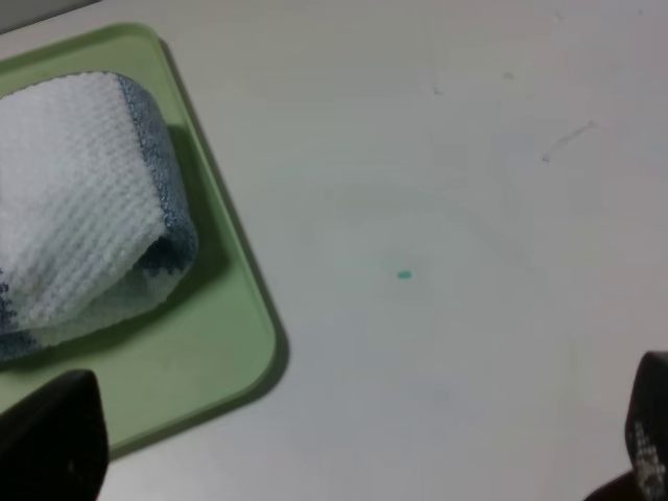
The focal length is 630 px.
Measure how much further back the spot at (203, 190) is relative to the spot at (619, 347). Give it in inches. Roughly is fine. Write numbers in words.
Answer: three inches
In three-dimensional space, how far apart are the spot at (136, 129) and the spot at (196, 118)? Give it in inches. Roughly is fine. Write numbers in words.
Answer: four inches
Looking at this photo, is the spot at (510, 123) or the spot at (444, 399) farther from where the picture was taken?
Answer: the spot at (510, 123)
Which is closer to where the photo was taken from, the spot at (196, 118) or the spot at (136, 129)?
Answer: the spot at (136, 129)
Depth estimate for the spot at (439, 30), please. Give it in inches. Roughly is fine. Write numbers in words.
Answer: twenty-one inches
